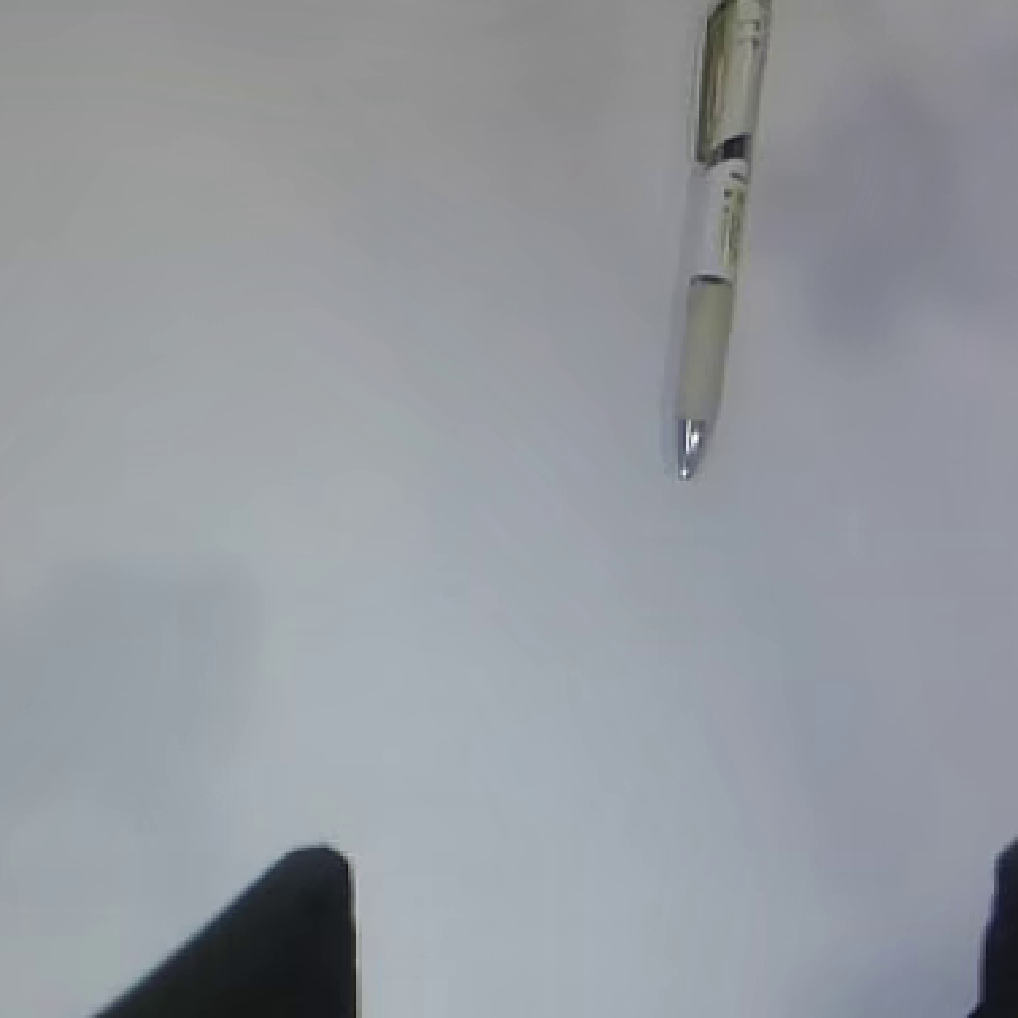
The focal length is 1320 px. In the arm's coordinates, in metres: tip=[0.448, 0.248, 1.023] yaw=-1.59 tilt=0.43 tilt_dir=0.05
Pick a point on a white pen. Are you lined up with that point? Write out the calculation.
White pen: pixel (735, 41)
Going straight down, the gripper lands at: (683, 762)
Gap right in the image: about 0.012 m
Gap up in the image: about 0.197 m
Image right, in the arm's axes = (cos(yaw), sin(yaw)) = (cos(-1.59), sin(-1.59)) = (-0.019, -1.000)
Image up, in the arm's axes = (-sin(yaw), cos(yaw)) = (1.000, -0.019)
Move = gap right * image right + gap up * image up = 0.012 * (-0.019, -1.000) + 0.197 * (1.000, -0.019) = (0.197, -0.016) m
Goal = tip + move = (0.448, 0.248) + (0.197, -0.016) = (0.645, 0.232) m
Distance to move = sqrt(0.197^2 + (-0.016)^2) = 0.198 m
Lined up (within 0.02 m)? 0.198 >= 0.02, so no
